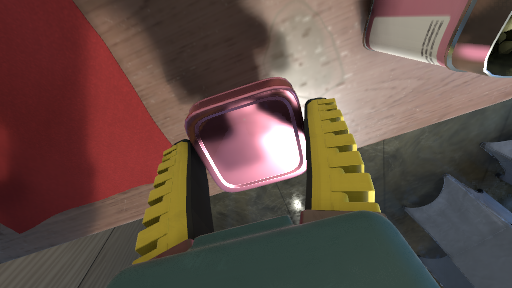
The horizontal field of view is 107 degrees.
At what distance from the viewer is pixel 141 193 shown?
283 mm

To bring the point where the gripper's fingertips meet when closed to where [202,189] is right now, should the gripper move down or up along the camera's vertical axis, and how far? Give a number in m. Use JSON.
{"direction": "down", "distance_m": 0.031}

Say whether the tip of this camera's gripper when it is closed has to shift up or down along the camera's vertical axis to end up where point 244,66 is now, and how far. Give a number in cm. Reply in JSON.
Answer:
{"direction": "up", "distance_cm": 7.5}

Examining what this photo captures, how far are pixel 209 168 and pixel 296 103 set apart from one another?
0.253 feet

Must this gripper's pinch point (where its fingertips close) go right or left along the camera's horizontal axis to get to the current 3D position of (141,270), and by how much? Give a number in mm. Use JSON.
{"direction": "left", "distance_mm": 27}

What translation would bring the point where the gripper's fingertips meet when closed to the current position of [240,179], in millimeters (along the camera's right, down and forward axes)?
(-8, 32, 10)

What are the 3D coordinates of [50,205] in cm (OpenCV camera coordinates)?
(-30.5, 9.1, 28.4)

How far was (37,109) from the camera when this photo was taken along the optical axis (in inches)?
8.11

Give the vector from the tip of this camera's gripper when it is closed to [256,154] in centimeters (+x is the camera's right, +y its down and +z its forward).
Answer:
(0.4, 1.1, -0.2)

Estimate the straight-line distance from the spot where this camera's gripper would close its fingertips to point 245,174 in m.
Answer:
0.029

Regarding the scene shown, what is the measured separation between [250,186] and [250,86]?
0.078 meters

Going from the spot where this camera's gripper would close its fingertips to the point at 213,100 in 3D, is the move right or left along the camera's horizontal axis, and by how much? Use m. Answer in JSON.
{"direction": "left", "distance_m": 0.023}

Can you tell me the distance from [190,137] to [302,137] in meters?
0.075

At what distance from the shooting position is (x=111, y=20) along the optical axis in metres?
0.168

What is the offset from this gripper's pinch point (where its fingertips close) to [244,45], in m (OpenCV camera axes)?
(-0.007, -0.091, 0.045)

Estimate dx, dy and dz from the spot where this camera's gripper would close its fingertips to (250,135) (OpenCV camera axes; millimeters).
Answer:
(0, -2, -11)

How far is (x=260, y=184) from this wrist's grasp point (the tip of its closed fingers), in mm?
39

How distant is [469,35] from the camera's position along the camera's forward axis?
9.9 centimetres

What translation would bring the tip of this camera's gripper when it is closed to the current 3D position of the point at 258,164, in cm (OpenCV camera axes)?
(0.6, 1.9, 0.3)

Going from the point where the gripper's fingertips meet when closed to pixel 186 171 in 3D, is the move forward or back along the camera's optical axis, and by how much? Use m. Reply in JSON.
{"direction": "back", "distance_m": 0.033}
